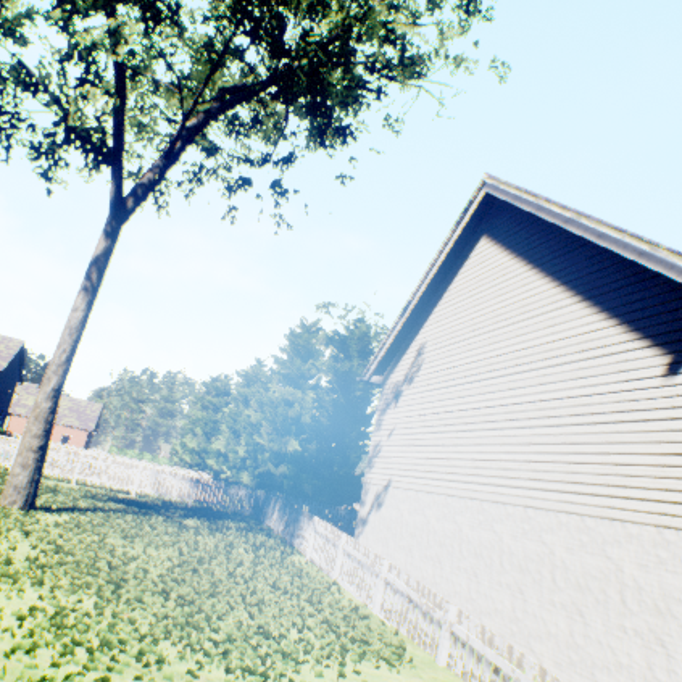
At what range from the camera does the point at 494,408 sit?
11.4 m

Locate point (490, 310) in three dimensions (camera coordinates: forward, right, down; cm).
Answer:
(1267, 344, -66)

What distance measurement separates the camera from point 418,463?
1355 centimetres

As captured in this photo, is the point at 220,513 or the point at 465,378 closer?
the point at 465,378

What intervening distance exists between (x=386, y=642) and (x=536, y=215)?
9.31 meters

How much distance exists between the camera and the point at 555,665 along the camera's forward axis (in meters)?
8.15

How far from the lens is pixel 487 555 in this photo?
10237 millimetres

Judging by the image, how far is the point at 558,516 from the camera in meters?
9.02

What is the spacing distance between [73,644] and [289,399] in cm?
3035

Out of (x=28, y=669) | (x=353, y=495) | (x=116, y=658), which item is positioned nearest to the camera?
(x=28, y=669)

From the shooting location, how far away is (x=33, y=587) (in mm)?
6480

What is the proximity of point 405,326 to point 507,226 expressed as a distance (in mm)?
4206

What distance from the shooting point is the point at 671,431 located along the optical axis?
776 cm

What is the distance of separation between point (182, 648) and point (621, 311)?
844 cm

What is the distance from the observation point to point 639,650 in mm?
7131

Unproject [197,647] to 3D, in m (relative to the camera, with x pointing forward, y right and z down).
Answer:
(5.94, -1.77, 3.79)

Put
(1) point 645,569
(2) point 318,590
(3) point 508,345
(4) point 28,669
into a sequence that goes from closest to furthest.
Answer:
(4) point 28,669 < (1) point 645,569 < (2) point 318,590 < (3) point 508,345

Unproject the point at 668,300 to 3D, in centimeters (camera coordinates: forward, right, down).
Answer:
(851, 489, -56)

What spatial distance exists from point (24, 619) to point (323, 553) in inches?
375

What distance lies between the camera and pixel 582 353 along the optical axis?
31.8 ft

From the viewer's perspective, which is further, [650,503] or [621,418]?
[621,418]

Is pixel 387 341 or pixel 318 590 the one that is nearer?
pixel 318 590

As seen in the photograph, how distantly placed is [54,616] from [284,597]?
473 centimetres
